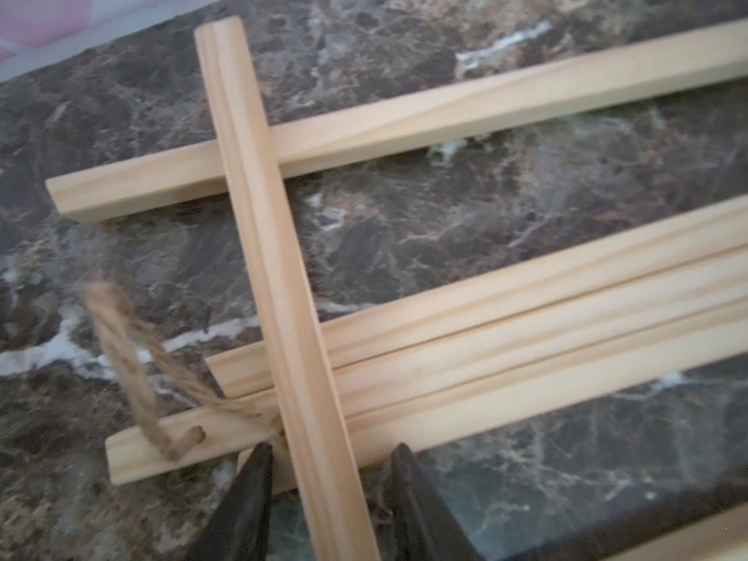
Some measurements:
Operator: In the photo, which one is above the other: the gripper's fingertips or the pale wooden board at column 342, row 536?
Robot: the gripper's fingertips
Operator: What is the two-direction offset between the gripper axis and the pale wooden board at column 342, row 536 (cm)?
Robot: 0.3cm to the right and 0.2cm down
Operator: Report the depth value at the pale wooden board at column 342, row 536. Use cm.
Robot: 8.0cm
